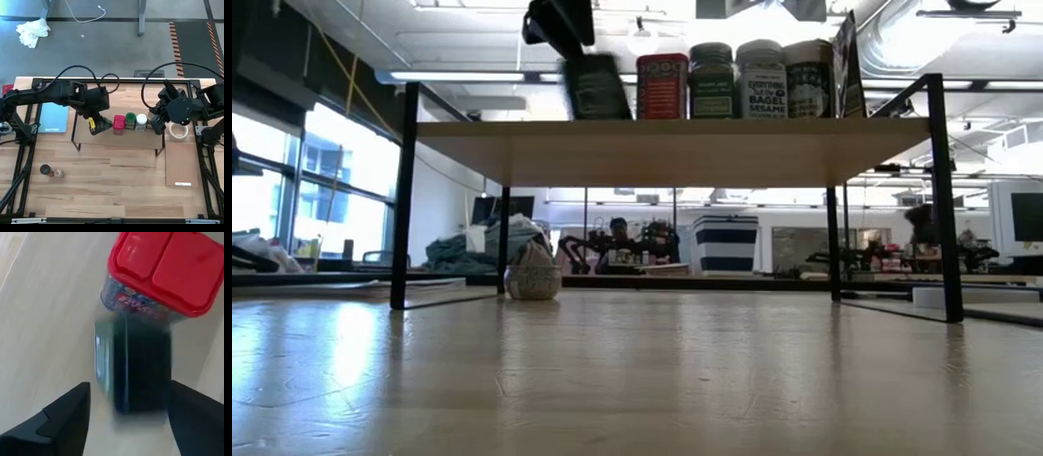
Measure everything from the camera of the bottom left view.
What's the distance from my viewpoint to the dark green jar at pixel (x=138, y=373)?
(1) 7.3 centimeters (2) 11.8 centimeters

2

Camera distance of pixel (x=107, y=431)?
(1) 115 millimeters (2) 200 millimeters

2

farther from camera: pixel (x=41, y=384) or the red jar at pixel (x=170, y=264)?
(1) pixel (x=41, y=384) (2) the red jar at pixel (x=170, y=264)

1

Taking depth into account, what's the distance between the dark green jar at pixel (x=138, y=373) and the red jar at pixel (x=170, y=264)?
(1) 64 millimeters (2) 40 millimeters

1

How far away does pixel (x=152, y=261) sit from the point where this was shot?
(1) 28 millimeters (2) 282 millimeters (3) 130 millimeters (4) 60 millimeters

3

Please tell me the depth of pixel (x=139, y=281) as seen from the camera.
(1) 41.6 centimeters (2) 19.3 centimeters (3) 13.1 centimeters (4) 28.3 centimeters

3

